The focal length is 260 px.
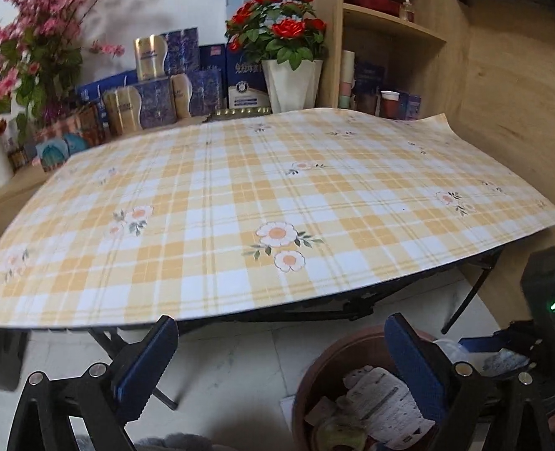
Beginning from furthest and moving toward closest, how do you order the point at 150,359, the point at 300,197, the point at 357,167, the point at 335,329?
the point at 335,329 > the point at 357,167 > the point at 300,197 > the point at 150,359

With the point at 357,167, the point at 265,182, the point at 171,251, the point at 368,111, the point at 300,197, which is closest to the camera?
the point at 171,251

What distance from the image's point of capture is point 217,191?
0.32 meters

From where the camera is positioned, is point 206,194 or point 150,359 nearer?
point 150,359

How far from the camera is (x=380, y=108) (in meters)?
0.78

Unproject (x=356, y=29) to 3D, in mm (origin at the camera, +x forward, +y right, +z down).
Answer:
(796, 319, -816)

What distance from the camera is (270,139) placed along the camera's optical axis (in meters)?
0.48

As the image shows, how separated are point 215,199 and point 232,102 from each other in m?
0.70

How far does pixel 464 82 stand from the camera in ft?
2.14

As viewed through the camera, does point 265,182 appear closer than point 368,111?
Yes

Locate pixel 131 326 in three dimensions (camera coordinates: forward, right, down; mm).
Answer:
(165, -113, 76)

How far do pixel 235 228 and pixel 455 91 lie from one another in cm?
95.4

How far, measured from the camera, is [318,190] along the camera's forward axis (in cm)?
32.2

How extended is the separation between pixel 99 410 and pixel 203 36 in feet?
3.51

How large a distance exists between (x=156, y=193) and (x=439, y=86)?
94.4 cm

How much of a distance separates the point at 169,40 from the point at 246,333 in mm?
942

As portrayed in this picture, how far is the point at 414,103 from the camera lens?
800 millimetres

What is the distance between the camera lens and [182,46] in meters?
0.64

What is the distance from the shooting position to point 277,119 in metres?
0.62

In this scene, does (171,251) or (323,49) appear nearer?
(171,251)

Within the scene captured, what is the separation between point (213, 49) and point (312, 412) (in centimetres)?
102.0

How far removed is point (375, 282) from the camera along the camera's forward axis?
20.2 centimetres

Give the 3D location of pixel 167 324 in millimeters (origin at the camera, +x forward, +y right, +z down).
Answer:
(97, -47, 42)
